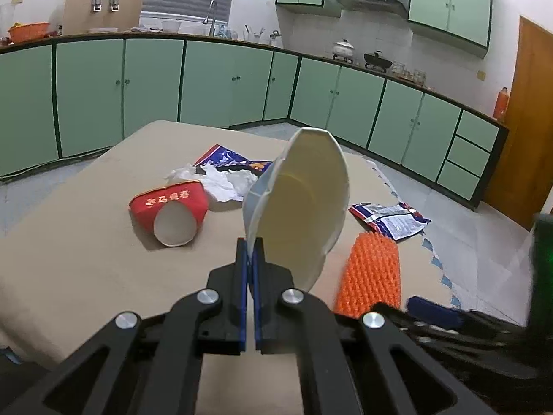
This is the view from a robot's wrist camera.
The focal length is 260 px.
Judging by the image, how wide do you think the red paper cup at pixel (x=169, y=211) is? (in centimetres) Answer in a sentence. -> The red paper cup at pixel (x=169, y=211) is roughly 8.0 centimetres across.
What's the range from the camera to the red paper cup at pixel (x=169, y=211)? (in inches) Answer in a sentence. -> The distance between the lens and the red paper cup at pixel (x=169, y=211) is 10.0 inches.
